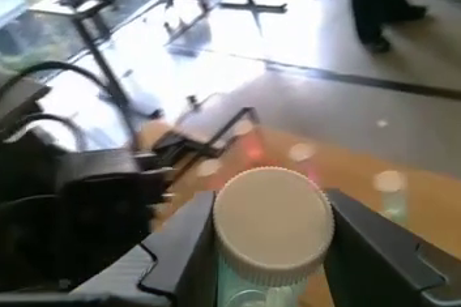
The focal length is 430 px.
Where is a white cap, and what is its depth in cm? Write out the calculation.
Pixel: (272, 209)
Edge pixels: (263, 167), (286, 285)
Size in the image = √((286 - 263)² + (285 - 167)²) = 120 px
Actual size ≈ 2.6 cm
Distance = focal length · actual size / size in the image = 430 · 2.6 / 120 = 9.3 cm
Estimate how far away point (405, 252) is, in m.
0.071
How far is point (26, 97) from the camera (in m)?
1.036
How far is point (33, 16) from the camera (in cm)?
355.1
